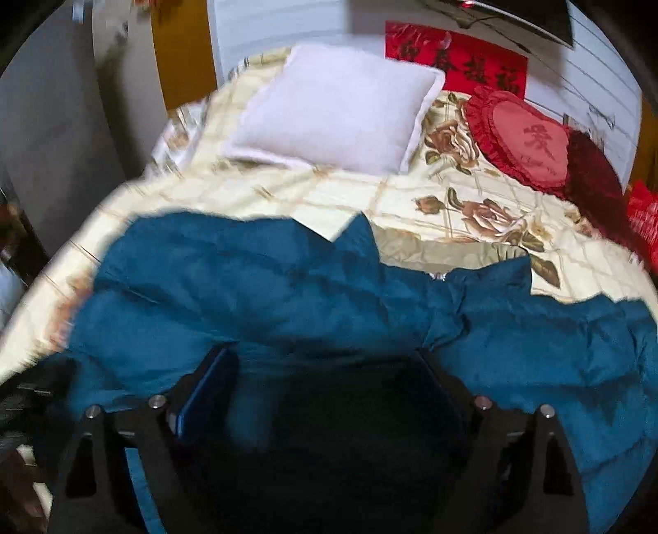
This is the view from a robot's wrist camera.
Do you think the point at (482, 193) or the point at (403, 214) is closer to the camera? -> The point at (403, 214) is closer to the camera.
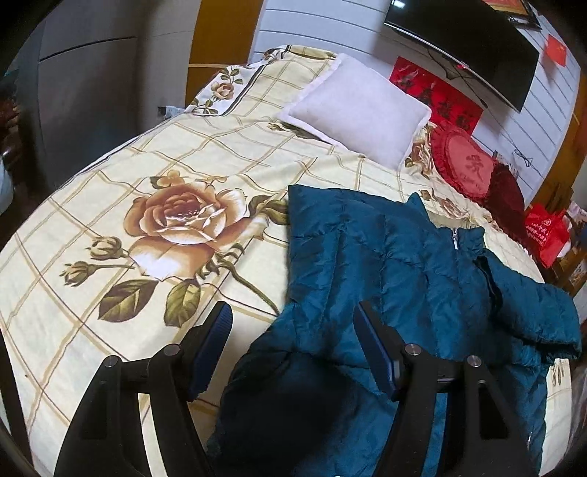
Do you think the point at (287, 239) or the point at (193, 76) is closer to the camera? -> The point at (287, 239) is closer to the camera.
